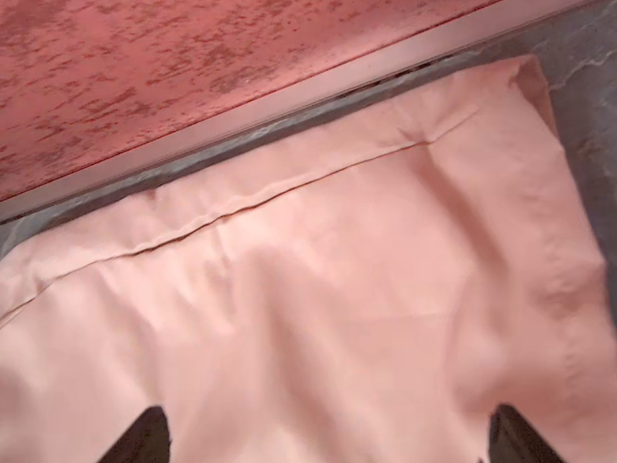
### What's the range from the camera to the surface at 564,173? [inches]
7.7 in.

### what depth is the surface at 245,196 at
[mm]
Approximately 275 mm.

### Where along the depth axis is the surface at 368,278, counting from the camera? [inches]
It's roughly 9.6 in from the lens.

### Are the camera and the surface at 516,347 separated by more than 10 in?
No

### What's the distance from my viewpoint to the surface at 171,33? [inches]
The depth is 10.3 in.

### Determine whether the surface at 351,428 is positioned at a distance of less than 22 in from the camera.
Yes

